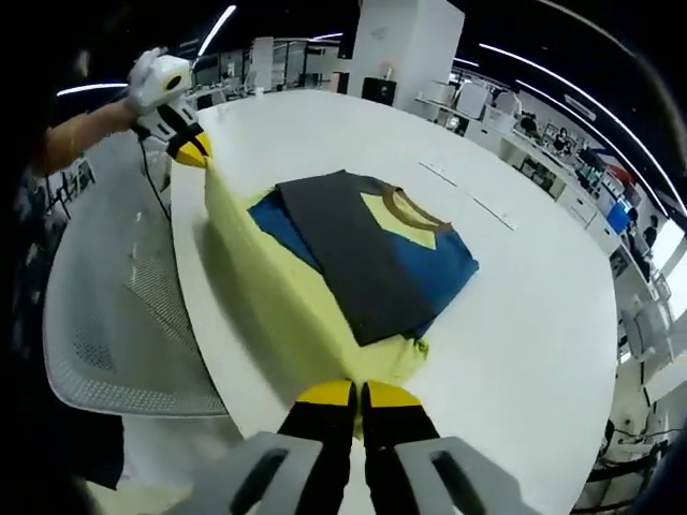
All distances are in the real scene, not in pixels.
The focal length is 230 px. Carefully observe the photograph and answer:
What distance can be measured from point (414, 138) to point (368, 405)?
82.8cm

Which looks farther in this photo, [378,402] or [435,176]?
[435,176]

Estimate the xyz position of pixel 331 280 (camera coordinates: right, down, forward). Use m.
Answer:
(-0.028, 0.006, 0.263)

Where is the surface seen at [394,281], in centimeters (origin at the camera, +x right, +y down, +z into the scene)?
(4.8, 0.7, 27.3)

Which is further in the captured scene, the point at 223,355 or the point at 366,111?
the point at 366,111

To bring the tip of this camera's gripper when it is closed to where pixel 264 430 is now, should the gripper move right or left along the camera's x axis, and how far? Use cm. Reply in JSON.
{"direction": "left", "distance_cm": 9.1}

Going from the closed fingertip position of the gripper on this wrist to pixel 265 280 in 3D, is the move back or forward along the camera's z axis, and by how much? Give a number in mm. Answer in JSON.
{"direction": "forward", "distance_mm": 34}

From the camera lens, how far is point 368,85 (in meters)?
1.964

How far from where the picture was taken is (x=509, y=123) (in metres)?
1.503

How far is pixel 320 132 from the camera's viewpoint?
0.596 m

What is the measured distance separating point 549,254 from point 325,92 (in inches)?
68.55

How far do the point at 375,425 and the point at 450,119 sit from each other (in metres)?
3.710

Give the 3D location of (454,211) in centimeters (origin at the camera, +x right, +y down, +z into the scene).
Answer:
(19.6, -12.6, 40.4)

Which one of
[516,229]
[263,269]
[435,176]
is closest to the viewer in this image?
[263,269]

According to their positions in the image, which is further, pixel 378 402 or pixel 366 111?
pixel 366 111

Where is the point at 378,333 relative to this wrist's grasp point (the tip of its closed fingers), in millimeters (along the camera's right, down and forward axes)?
(13, 5, 102)

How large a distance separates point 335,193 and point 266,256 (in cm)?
23.5

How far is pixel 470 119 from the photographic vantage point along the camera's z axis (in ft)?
5.435

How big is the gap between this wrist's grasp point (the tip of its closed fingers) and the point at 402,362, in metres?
0.100

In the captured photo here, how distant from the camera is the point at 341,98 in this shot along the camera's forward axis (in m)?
1.129

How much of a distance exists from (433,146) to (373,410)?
80.6 cm

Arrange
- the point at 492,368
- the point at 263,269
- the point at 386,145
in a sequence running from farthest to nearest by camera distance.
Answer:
the point at 386,145, the point at 492,368, the point at 263,269

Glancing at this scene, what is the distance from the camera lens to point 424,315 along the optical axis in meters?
0.248

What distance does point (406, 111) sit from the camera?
216.0cm

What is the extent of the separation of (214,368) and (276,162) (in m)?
0.433

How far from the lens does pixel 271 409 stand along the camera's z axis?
0.558 ft

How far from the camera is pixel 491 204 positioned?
0.461m
